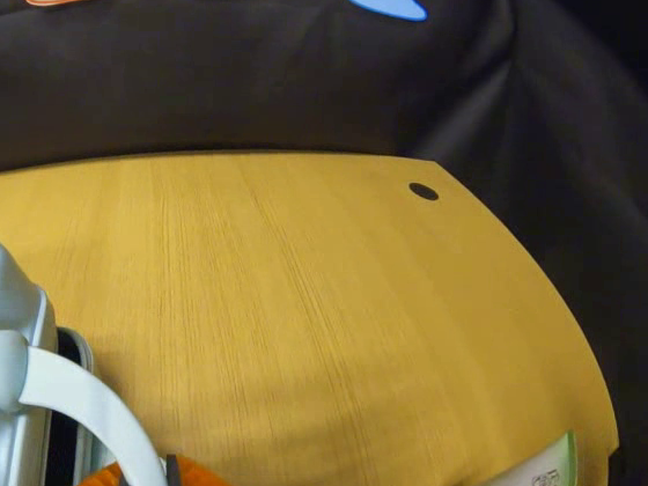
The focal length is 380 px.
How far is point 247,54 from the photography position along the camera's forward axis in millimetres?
488

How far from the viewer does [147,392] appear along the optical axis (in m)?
0.241

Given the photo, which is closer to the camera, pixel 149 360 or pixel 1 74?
pixel 149 360

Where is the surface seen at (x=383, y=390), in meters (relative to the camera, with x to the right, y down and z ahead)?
(0.063, 0.140, 0.308)

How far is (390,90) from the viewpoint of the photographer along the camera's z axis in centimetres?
62.2

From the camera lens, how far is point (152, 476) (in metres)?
0.088

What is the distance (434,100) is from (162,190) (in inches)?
20.81

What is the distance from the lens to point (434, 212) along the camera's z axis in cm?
59.1

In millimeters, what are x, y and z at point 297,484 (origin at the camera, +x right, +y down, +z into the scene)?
(0, 193, 220)

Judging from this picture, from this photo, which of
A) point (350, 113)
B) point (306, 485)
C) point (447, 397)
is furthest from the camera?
point (350, 113)

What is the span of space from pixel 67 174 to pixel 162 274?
30.7cm

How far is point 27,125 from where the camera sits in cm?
41.1

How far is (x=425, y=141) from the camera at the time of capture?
2.326ft

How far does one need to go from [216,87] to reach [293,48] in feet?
0.466

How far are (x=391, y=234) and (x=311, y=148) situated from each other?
0.252 m

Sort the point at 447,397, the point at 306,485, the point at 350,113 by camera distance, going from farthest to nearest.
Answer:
the point at 350,113, the point at 447,397, the point at 306,485

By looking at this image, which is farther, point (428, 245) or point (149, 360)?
point (428, 245)

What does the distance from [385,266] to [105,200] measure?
14.65 inches

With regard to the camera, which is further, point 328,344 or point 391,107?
point 391,107

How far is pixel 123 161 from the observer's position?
0.523 m

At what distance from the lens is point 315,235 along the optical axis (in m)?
0.459

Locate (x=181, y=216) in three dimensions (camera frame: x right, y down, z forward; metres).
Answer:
(-0.173, -0.039, 0.432)

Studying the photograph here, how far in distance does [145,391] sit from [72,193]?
1.185 ft
